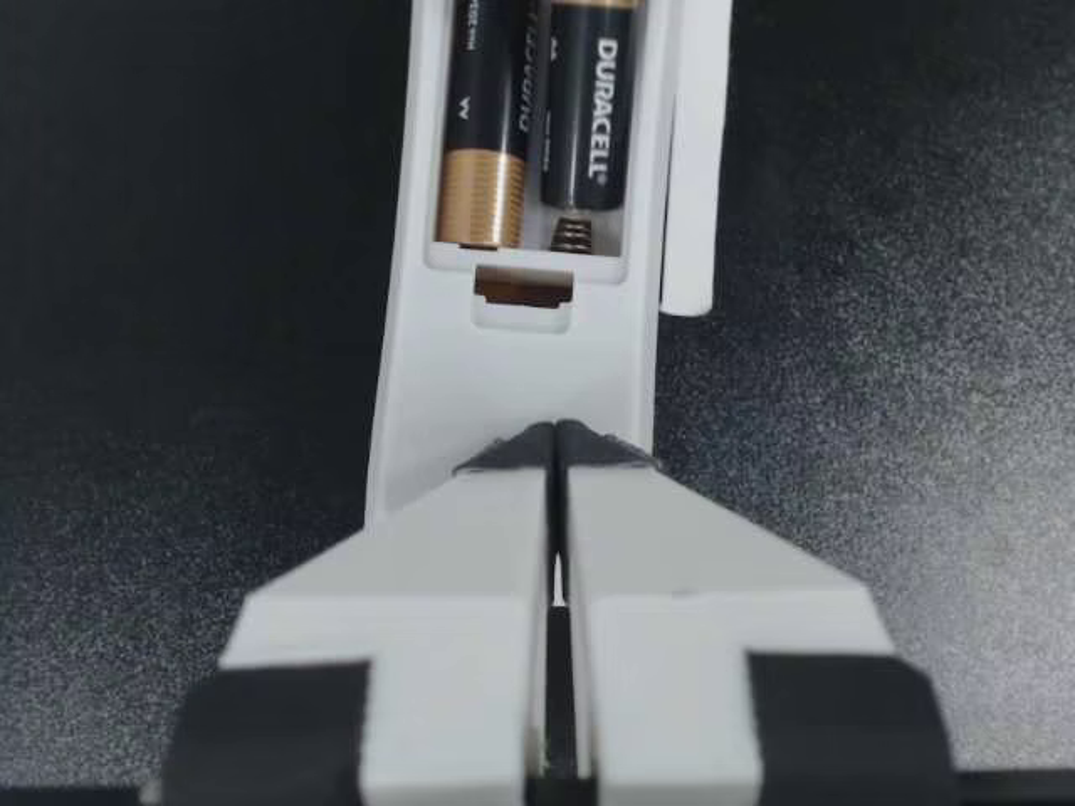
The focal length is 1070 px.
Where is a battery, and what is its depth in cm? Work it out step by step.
Position in the image: (491, 113)
Opposite edges: (445, 119), (532, 126)
Span in pixels = √((532 - 445)² + (126 - 119)²) = 87 px
Actual span ≈ 1.3 cm
Depth = focal length · actual span / span in pixels = 1070 · 1.3 / 87 = 16.0 cm
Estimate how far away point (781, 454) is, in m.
0.175
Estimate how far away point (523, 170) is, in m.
0.157
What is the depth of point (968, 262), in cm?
17.8
